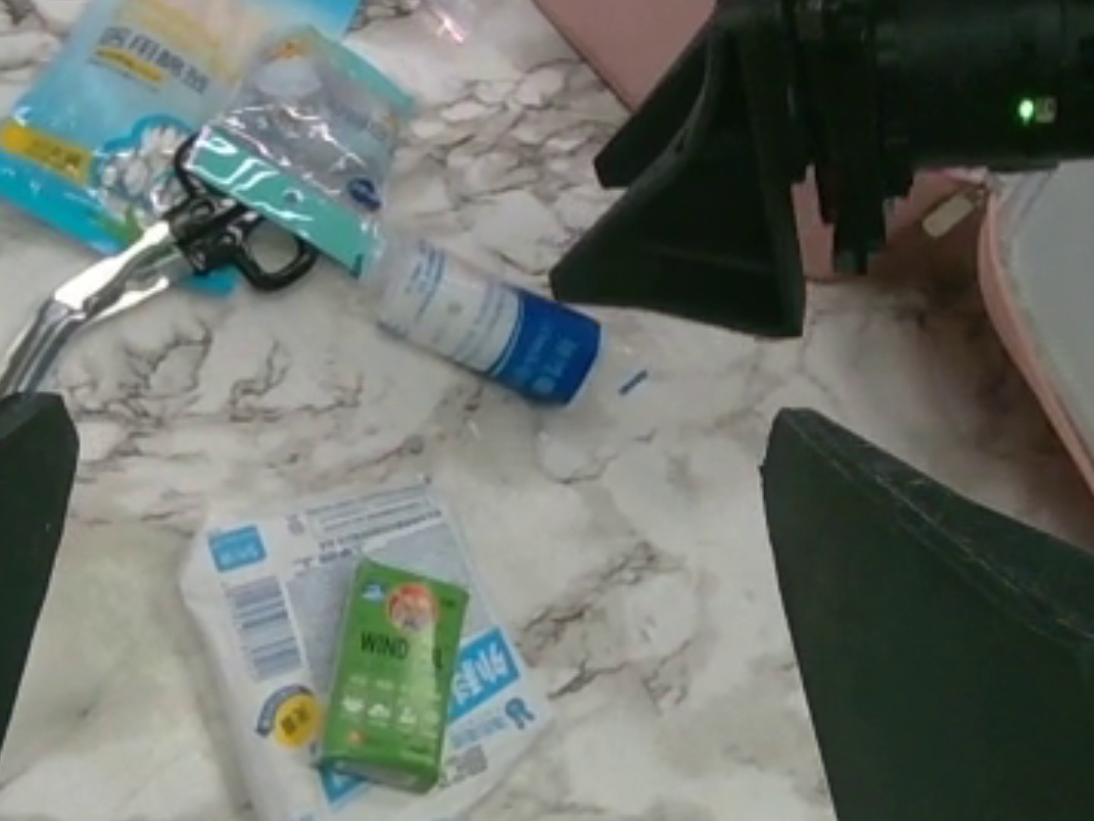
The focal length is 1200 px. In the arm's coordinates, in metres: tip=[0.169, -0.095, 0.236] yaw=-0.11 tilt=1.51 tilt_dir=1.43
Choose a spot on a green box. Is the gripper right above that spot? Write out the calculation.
Green box: pixel (402, 614)
Where the gripper would land: (90, 816)
Gap right in the image ≈ 0.074 m
Gap up in the image ≈ 0.055 m
Image right, in the arm's axes = (cos(yaw), sin(yaw)) = (cos(-0.11), sin(-0.11)) = (0.994, -0.110)
Image up, in the arm's axes = (-sin(yaw), cos(yaw)) = (0.110, 0.994)
Move = gap right × image right + gap up × image up = 0.074 × (0.994, -0.110) + 0.055 × (0.110, 0.994) = (0.080, 0.047) m
New position = tip + move = (0.169, -0.095) + (0.080, 0.047) = (0.249, -0.048) m
Length of the move = √(0.080² + 0.047²) = 0.093 m
Lined up (within 0.02 m)? 0.093 ≥ 0.02, so no
